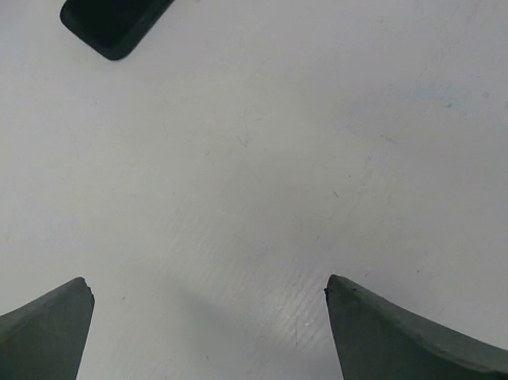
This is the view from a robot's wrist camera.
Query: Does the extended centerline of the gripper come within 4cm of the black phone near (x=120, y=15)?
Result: No.
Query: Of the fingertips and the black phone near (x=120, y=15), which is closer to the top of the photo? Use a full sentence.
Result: The black phone near (x=120, y=15) is nearer the top of the photo than the fingertips.
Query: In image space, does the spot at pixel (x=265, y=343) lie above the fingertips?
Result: No.
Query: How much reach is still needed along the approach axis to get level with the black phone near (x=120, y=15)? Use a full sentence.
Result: The forward offset of the black phone near (x=120, y=15) from the gripper's fingertips along the gripper's pointing direction is 9.4in.
